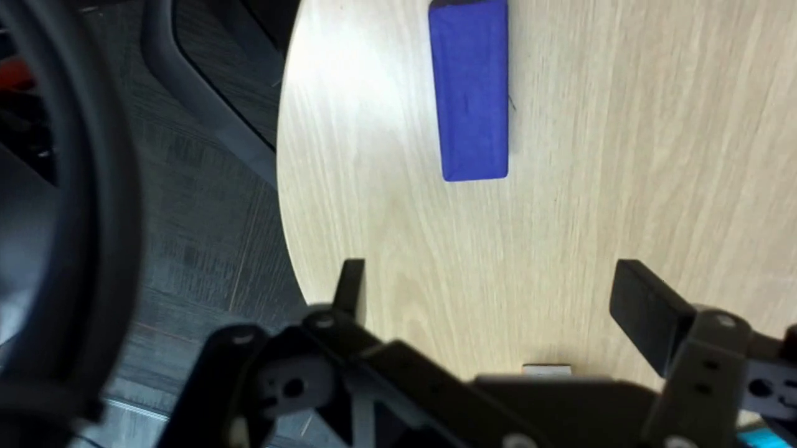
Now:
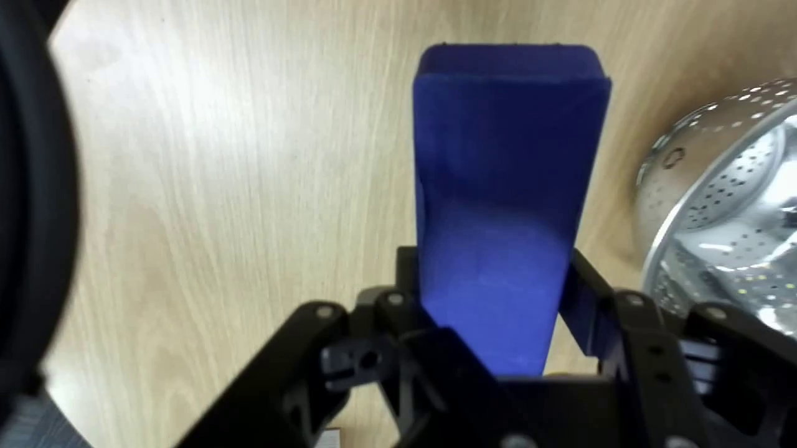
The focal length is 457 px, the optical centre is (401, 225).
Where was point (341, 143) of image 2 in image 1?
[579, 31]
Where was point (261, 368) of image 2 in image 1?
on the gripper
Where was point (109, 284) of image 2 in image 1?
[357, 210]
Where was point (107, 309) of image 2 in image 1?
[356, 234]
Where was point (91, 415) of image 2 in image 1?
hidden
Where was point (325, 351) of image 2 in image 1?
on the gripper
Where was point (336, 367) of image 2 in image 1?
on the gripper
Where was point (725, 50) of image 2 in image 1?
out of view
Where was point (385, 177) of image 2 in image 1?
[630, 65]
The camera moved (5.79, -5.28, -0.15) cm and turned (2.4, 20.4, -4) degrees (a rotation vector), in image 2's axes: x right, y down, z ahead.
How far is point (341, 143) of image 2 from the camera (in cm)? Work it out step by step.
Match in image 1: (579, 31)
Lens distortion: small
Corrected for the turn = (579, 31) rotated by (-2.4, -20.4, 4) degrees = (418, 73)
Parallax in x = 418 - 341 = 77 px
Pixels from centre = 418 - 401 = 17 px
Depth = (focal length * move right - pixels from centre * move ahead) / parallax = (457 * 5.79 - 17 * (-0.15)) / 77 = (2646.03 - (-2.55)) / 77 = 2648.58 / 77 = 34.4 cm
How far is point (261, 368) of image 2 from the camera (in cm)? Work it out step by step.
Match in image 1: it moves with the camera, so can't triangulate
Estimated depth ≈ 9.6 cm
